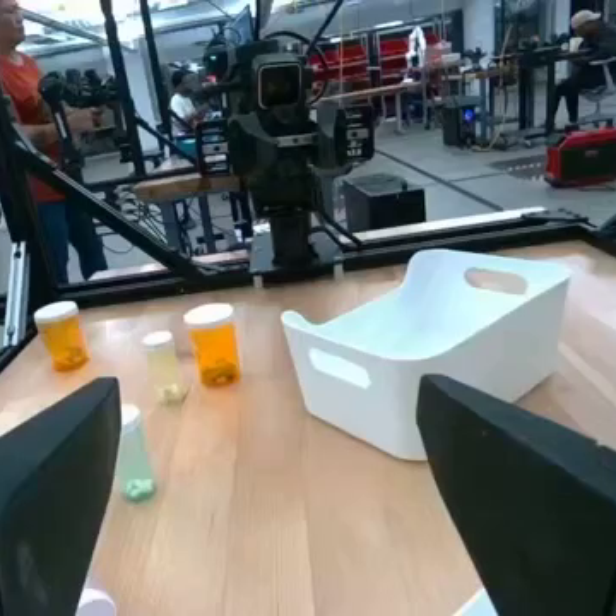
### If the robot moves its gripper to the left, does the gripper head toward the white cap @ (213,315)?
yes

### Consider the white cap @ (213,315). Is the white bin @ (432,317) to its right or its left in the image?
right

